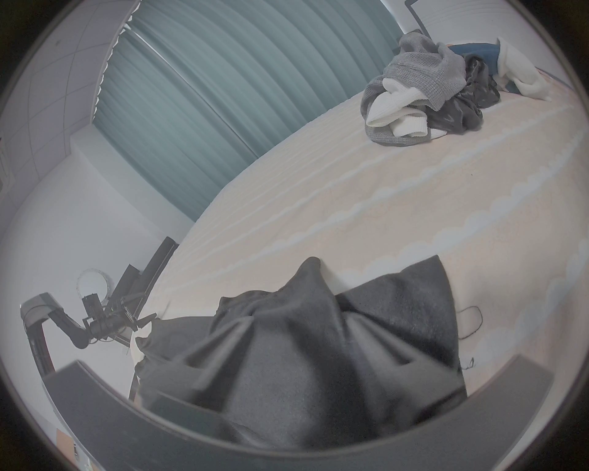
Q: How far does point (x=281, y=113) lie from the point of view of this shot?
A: 112.0 cm
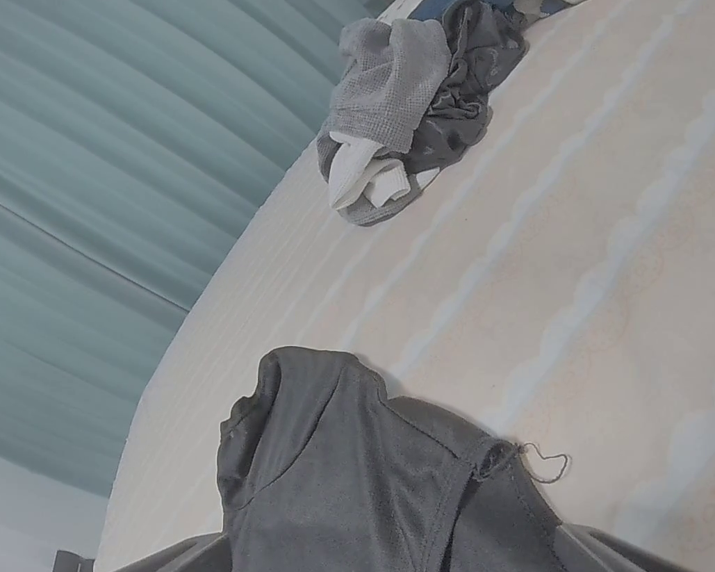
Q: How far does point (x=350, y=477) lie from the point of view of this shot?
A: 19.0 cm
